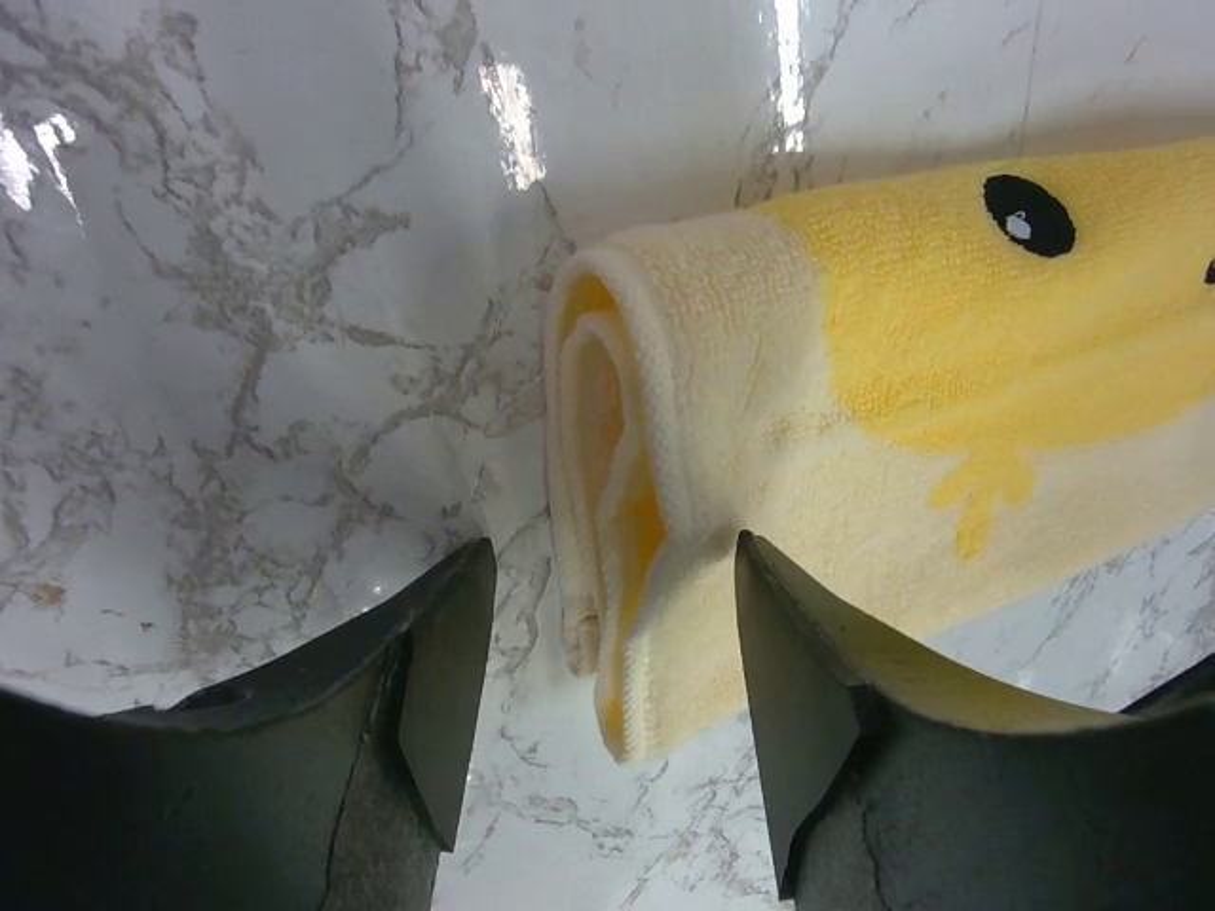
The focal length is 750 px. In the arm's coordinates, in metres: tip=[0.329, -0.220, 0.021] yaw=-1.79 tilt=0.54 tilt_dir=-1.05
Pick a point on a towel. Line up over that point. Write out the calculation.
Towel: pixel (938, 378)
Where the gripper would land: (610, 551)
Error right in the image ≈ 0.064 m
Error up in the image ≈ 0.032 m
Image right, in the arm's axes = (cos(yaw), sin(yaw)) = (cos(-1.79), sin(-1.79)) = (-0.217, -0.976)
Image up, in the arm's axes = (-sin(yaw), cos(yaw)) = (0.976, -0.217)
Move = error right · image right + error up · image up = 0.064 · (-0.217, -0.976) + 0.032 · (0.976, -0.217) = (0.017, -0.069) m
Goal = tip + move = (0.329, -0.220) + (0.017, -0.069) = (0.346, -0.289) m
Distance to move = √(0.017² + (-0.069)²) = 0.071 m
Lined up to begin with (within 0.02 m)? 0.071 ≥ 0.02, so no
